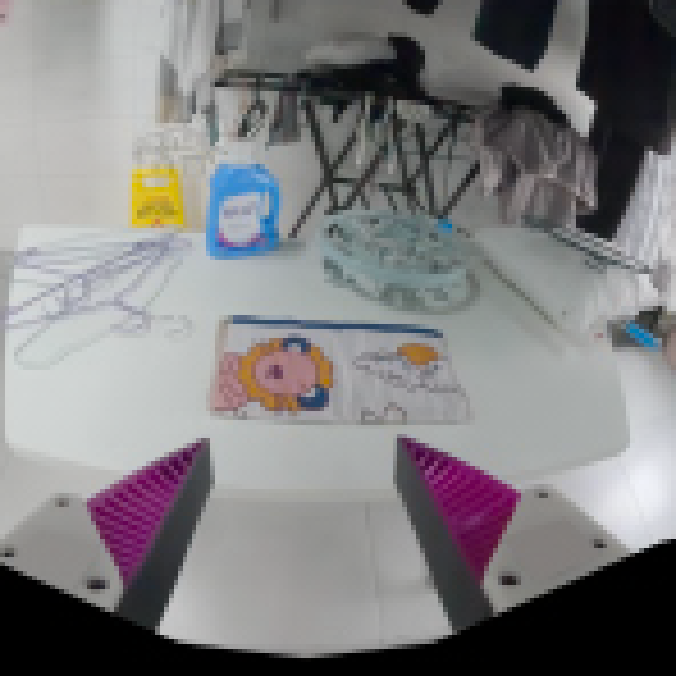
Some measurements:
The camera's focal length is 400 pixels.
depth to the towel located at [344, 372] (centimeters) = 55.3
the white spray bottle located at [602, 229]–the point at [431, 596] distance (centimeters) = White spray bottle not found
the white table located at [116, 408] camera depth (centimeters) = 43.3
